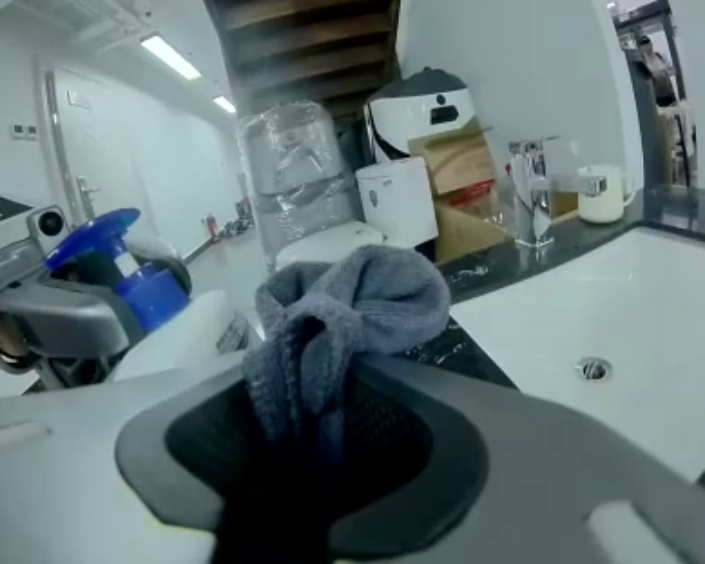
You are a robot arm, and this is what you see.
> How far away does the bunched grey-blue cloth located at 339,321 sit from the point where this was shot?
87 mm
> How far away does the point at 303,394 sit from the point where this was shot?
90 mm
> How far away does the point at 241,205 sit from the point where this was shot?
4848 mm
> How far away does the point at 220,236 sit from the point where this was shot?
3951 mm
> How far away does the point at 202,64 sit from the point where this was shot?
2318 mm
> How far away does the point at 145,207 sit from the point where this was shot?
2096 mm
